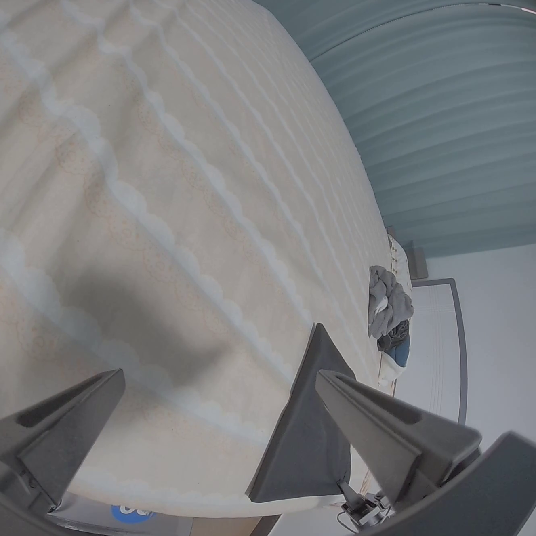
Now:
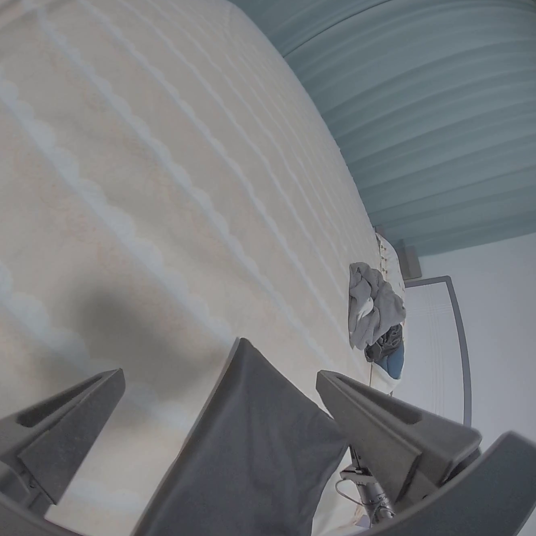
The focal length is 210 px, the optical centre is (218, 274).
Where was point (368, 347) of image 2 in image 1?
[381, 338]
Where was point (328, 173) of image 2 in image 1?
[354, 186]
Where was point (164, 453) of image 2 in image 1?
[283, 400]
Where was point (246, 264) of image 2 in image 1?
[318, 273]
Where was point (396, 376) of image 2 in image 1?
[403, 364]
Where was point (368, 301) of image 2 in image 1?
[384, 299]
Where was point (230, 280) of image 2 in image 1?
[311, 285]
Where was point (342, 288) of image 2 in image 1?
[364, 288]
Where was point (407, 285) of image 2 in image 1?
[414, 285]
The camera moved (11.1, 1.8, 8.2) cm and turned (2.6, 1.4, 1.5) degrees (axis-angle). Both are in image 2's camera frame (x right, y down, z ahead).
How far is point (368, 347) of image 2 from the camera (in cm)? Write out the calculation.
In image 1: (381, 338)
Lens distortion: too large to triangulate
Depth by eye ≈ 50.8 cm
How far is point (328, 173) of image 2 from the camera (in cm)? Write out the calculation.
In image 1: (354, 186)
Lens distortion: too large to triangulate
Depth by eye ≈ 54.3 cm
